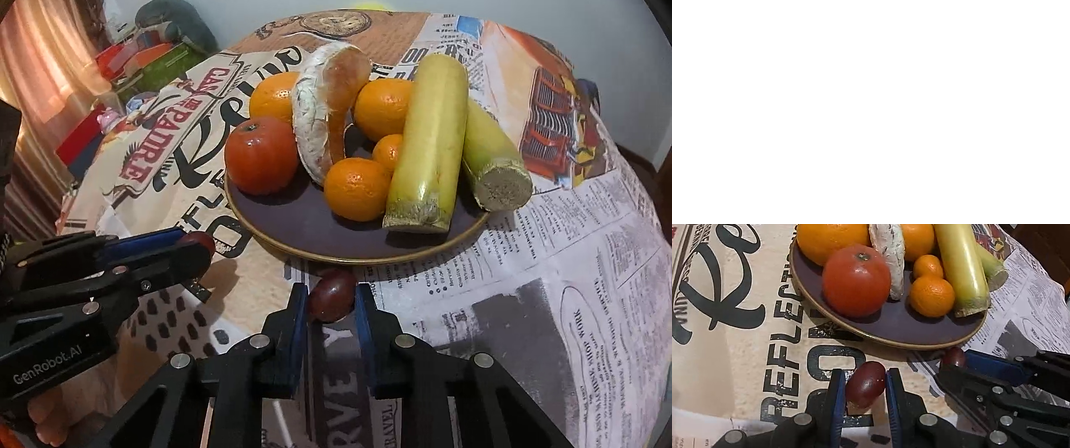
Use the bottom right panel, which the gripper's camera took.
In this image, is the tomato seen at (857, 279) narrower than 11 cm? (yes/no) yes
